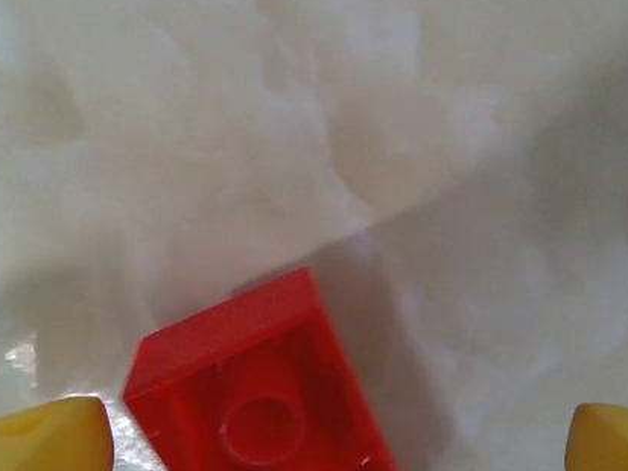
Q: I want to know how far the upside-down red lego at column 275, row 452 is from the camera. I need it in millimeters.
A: About 95 millimeters
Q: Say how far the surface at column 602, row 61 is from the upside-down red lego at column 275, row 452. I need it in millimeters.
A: About 88 millimeters
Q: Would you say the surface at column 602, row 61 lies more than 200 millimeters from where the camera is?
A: No
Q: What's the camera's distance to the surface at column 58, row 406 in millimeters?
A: About 88 millimeters
